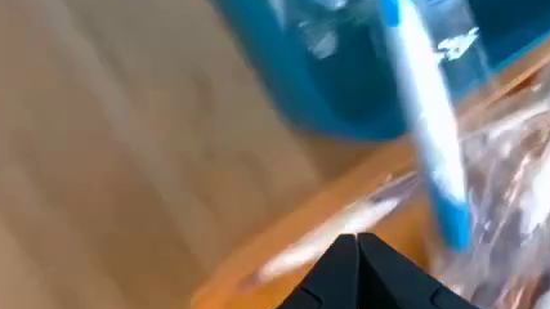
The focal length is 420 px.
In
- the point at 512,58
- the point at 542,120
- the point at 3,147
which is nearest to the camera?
the point at 512,58

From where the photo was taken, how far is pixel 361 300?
0.084m

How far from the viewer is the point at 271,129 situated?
0.559 feet

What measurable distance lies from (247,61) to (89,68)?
0.188 ft

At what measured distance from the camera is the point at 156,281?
15.9 cm

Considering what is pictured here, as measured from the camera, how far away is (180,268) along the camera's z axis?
0.527 ft

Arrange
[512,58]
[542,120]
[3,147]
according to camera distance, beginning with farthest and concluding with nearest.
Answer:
[542,120]
[3,147]
[512,58]

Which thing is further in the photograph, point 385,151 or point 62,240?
point 385,151

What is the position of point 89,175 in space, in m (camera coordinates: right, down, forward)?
(-0.066, 0.008, 0.157)

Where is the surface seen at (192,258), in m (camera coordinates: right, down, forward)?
(-0.031, 0.040, 0.162)

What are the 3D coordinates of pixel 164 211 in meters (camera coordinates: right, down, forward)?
(-0.041, 0.022, 0.161)

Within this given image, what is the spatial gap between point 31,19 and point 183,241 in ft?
0.309

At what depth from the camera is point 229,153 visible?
0.547 ft

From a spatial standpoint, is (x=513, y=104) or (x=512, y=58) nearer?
(x=512, y=58)

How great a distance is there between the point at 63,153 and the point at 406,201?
133 mm

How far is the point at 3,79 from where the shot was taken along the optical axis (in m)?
0.154

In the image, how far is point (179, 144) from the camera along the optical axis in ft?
0.536

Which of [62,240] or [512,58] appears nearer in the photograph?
[512,58]

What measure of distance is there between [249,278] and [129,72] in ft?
0.291

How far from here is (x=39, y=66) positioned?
0.157 meters

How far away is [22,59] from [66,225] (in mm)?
60

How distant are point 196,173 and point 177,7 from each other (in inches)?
2.51

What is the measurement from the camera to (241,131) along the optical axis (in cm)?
16.8
